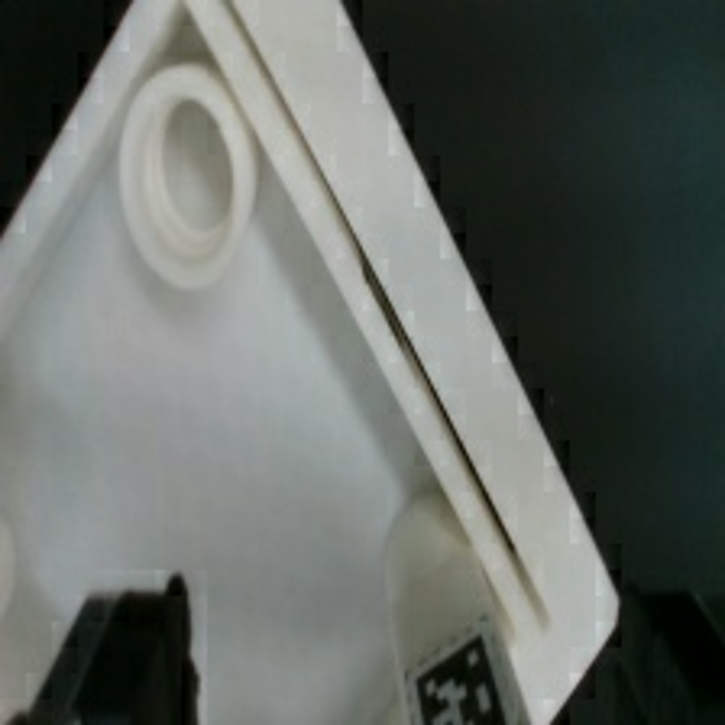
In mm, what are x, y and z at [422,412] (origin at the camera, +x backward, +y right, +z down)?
(-155, 17, 10)

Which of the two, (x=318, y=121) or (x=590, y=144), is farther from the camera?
(x=590, y=144)

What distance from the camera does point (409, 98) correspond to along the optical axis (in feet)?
0.540

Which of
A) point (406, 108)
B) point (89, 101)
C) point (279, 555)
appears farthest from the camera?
point (279, 555)

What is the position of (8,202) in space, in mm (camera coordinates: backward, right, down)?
(-154, -108, -26)

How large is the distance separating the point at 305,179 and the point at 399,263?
30mm

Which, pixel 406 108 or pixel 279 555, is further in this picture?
pixel 279 555

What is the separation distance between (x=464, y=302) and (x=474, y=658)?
0.187 feet

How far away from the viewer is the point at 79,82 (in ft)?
0.493

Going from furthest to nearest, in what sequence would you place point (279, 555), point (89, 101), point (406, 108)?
point (279, 555)
point (406, 108)
point (89, 101)

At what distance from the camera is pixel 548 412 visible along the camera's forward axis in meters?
0.192

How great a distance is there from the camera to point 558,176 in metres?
0.176

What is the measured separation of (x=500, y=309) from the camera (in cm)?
18.2

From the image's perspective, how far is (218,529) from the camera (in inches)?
7.16

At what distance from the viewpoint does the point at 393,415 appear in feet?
0.597

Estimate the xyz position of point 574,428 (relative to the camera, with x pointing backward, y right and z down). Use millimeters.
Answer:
(-195, 79, 15)

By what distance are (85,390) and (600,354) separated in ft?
0.589

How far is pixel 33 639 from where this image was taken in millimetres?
180

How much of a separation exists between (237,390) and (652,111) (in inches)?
5.95

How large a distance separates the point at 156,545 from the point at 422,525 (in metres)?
0.093

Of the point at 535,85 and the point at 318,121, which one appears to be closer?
the point at 318,121

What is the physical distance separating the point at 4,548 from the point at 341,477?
113 millimetres

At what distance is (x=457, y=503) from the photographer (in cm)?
16.3
